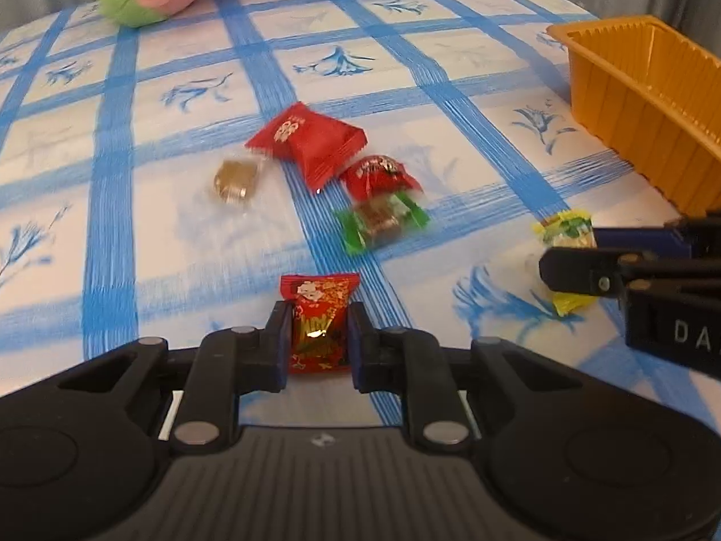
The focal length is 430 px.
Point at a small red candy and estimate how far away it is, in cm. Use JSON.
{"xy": [381, 177], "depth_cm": 21.1}
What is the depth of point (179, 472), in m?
0.050
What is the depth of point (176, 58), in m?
0.335
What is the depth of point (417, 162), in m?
0.240
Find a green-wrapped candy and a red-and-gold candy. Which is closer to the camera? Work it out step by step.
Green-wrapped candy: pixel (381, 220), depth ~ 19.3 cm
Red-and-gold candy: pixel (318, 325), depth ~ 14.1 cm
Comparison: 14.1 < 19.3
Closer to the camera: red-and-gold candy
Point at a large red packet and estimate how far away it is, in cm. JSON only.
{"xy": [311, 142], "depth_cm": 21.9}
